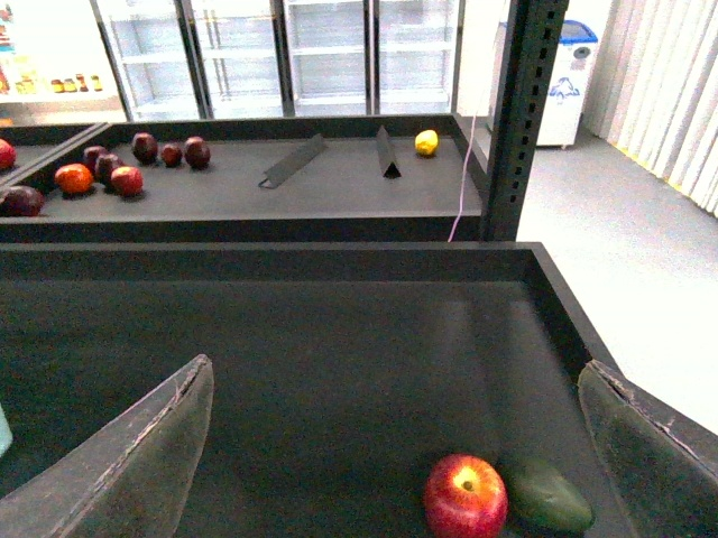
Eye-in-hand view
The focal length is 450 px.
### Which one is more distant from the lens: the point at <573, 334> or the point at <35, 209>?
The point at <35, 209>.

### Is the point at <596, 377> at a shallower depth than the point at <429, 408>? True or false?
True.

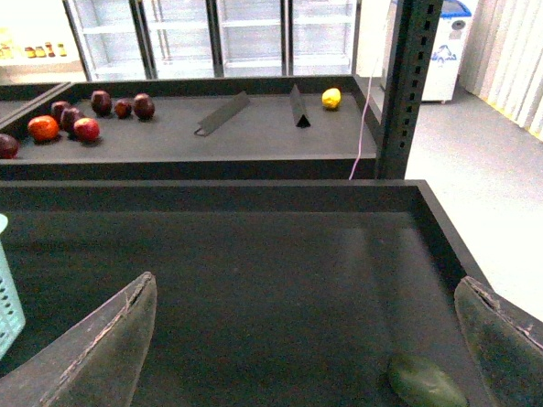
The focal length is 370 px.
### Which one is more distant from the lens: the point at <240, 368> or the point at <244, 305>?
The point at <244, 305>.

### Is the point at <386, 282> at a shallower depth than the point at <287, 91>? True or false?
True.

